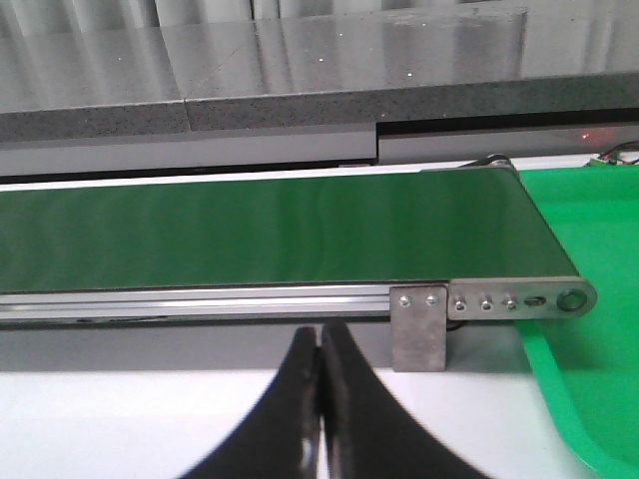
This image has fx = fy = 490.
To keep a napkin apart from the metal bracket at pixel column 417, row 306, which side of the photo, right or left, should it be placed on? left
Seen from the wrist camera, if a straight sideways move brings the gripper against the metal bracket, which side of the metal bracket, left or right, gets touched? left
